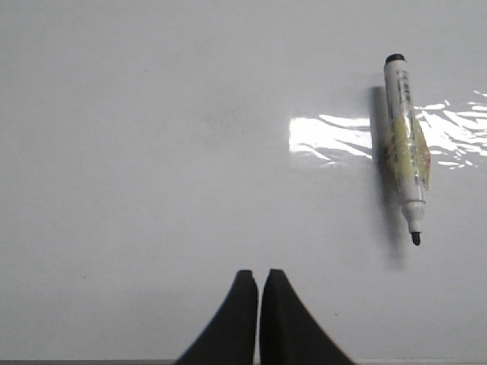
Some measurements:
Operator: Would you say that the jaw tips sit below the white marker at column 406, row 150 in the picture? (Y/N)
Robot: Y.
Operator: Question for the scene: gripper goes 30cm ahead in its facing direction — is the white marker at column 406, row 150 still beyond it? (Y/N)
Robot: N.
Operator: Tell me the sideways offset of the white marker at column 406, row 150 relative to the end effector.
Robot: Right by 3.7in.
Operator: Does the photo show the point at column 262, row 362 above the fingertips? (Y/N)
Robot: N.
